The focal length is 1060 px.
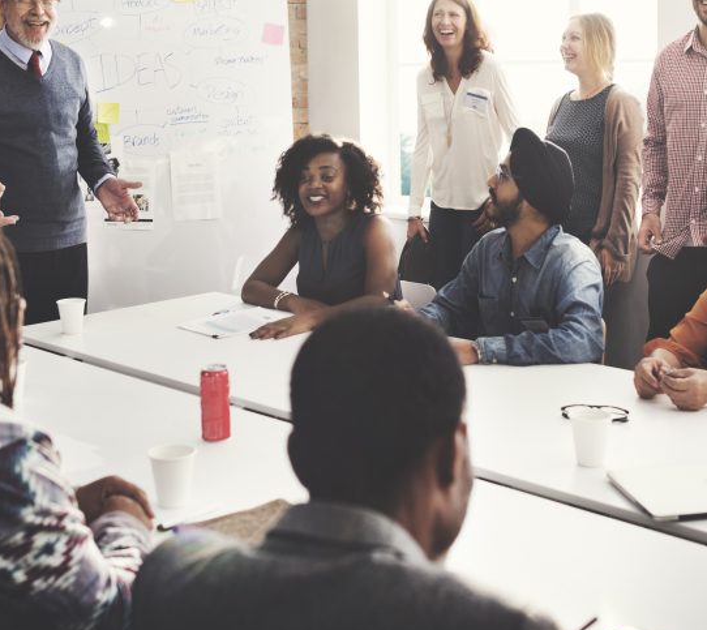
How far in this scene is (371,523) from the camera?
850mm

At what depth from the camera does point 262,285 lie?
3741mm

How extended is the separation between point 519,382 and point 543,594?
3.82ft

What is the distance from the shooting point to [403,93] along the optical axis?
600cm

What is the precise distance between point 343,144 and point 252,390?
131 centimetres

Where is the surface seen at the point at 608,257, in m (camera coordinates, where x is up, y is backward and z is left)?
(0.23, -4.32, -1.04)

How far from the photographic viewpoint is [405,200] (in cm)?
602

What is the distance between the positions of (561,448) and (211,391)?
73 cm

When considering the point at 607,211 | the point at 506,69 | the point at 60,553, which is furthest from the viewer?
the point at 506,69

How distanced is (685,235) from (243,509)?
2.66 metres

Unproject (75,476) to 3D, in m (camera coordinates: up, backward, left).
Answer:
(-0.31, -2.07, 0.54)

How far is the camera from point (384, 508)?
0.96 meters

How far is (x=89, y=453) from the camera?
7.23 feet

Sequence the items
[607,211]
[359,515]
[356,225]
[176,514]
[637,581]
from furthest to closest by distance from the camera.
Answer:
[607,211]
[356,225]
[176,514]
[637,581]
[359,515]

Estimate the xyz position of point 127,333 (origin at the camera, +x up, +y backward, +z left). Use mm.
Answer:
(-57, -3351, 711)

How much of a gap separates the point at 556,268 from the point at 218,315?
3.79 ft

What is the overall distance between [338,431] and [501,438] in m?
1.33

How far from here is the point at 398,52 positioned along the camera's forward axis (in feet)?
19.6

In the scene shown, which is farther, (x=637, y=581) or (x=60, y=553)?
(x=637, y=581)

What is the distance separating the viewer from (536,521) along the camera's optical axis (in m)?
1.80

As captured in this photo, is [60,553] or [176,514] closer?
[60,553]

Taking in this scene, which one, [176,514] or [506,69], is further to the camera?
[506,69]

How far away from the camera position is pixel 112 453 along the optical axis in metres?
2.21
